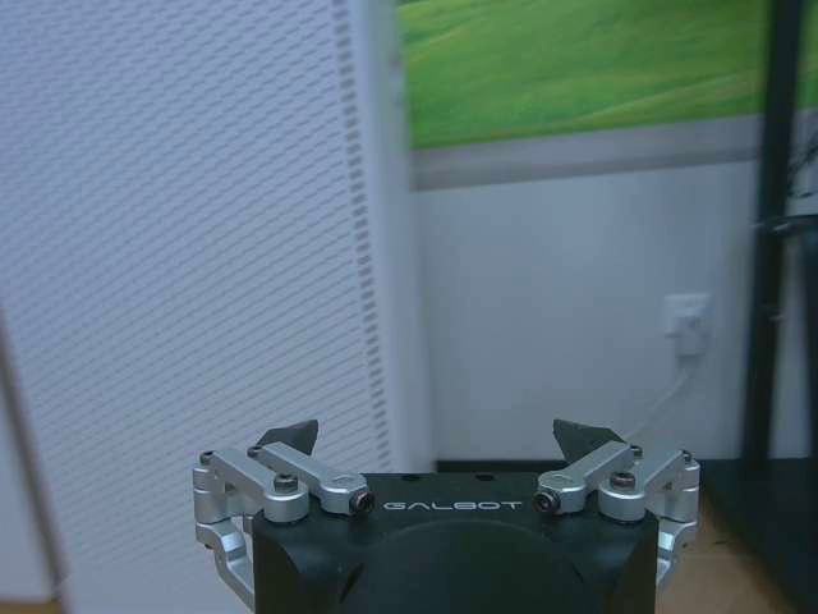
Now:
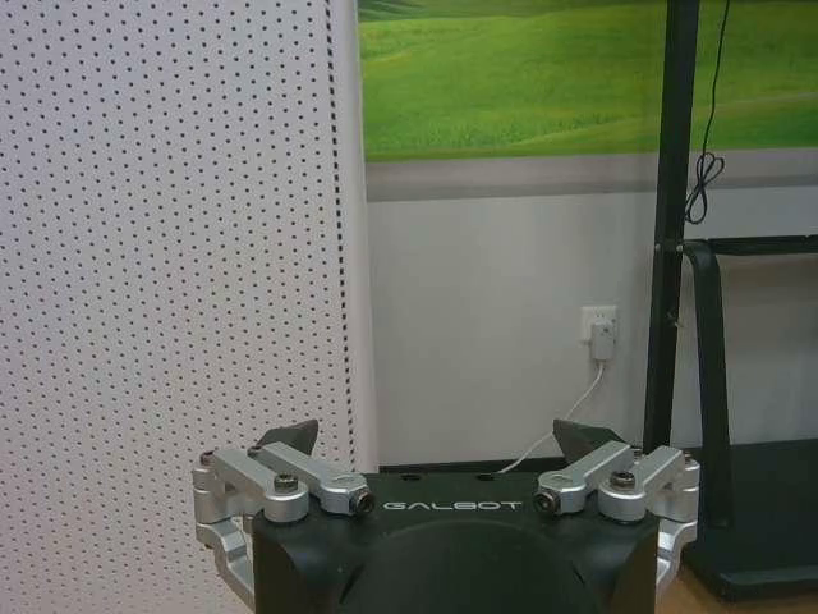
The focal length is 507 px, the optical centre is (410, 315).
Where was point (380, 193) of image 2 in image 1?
[437, 180]
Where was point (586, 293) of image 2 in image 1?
[670, 280]
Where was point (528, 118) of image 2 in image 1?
[600, 87]
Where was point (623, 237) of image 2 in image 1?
[715, 215]
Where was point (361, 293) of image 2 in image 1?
[386, 292]
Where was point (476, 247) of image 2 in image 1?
[542, 232]
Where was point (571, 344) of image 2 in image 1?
[653, 337]
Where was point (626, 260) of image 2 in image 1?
[720, 241]
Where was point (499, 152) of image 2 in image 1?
[566, 128]
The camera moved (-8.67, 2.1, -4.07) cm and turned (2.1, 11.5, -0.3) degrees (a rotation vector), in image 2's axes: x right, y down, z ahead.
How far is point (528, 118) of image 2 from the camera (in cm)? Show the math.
Match in image 1: (600, 87)
Lens distortion: small
With the camera's turn undone = (600, 87) rotated by (-2.1, -11.5, 0.3) degrees = (490, 121)
Shift in x = 490 − 528 = -38 px
Pixels from centre = 490 − 410 = 80 px
Depth = (focal length × move right − pixels from centre × move ahead) ÷ shift = (507 × (-8.67) − 80 × (-4.07)) ÷ (-38) = (-4395.69 − (-325.6)) ÷ (-38) = -4070.09 ÷ (-38) = 107.1 cm
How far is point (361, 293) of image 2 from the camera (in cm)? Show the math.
Match in image 1: (386, 292)
Lens distortion: small
With the camera's turn undone = (386, 292) rotated by (-2.1, -11.5, 0.3) degrees = (282, 310)
Shift in x = 282 − 361 = -79 px
Pixels from centre = 282 − 410 = -128 px
Depth = (focal length × move right − pixels from centre × move ahead) ÷ shift = (507 × (-8.67) − (-128) × (-4.07)) ÷ (-79) = (-4395.69 − 520.96) ÷ (-79) = -4916.65 ÷ (-79) = 62.2 cm
